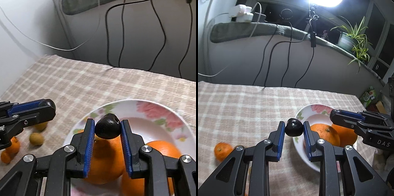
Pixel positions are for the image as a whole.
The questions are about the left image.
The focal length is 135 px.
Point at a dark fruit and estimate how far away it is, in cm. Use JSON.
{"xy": [107, 129], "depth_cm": 10.8}
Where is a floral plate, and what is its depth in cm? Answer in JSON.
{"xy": [189, 137], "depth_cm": 13.7}
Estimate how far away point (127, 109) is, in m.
0.198
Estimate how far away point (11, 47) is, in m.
0.371
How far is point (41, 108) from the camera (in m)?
0.138
